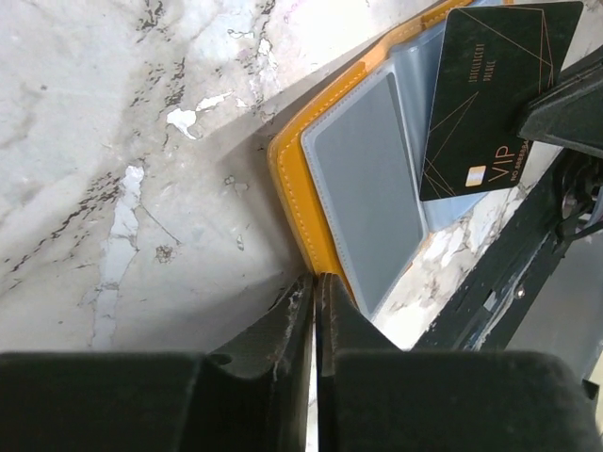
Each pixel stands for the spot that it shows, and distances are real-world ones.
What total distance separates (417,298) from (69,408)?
210 mm

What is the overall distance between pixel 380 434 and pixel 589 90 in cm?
17.9

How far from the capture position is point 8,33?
3.51 inches

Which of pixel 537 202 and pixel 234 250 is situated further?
pixel 537 202

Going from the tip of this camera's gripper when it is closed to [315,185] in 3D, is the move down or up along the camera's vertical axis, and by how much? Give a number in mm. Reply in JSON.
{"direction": "up", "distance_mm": 34}

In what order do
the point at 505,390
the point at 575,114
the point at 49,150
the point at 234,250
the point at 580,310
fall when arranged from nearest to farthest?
the point at 505,390 → the point at 49,150 → the point at 234,250 → the point at 575,114 → the point at 580,310

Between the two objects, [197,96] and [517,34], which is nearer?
[197,96]

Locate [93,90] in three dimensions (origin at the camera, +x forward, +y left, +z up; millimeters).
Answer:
(101, 49, 32)

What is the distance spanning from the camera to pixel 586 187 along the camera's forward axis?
363 mm

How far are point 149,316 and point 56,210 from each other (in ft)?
0.13

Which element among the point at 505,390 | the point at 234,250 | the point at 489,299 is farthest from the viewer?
the point at 489,299

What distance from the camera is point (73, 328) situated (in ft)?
0.36

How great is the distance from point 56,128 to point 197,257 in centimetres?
5.1

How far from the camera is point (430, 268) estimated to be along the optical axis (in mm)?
226

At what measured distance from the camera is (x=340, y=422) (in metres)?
0.03

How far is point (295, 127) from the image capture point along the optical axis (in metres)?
0.13

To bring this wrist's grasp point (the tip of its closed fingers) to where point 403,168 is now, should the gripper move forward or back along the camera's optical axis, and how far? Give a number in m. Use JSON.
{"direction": "forward", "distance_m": 0.022}

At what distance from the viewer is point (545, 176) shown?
312mm

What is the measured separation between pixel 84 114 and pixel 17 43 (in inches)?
0.69

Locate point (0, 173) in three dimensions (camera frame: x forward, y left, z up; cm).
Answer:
(9.4, 6.5, 1.1)

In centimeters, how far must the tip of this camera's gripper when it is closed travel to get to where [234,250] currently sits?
3.4

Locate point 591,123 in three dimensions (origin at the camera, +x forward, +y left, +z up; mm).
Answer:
(164, -125, 44)

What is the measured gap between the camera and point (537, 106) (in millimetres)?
160

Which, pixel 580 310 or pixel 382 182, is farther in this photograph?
pixel 580 310

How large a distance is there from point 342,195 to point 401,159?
0.04 metres

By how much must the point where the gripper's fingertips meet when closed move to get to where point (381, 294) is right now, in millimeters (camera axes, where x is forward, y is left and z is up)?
(30, -29, -10)

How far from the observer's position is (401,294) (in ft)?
0.70
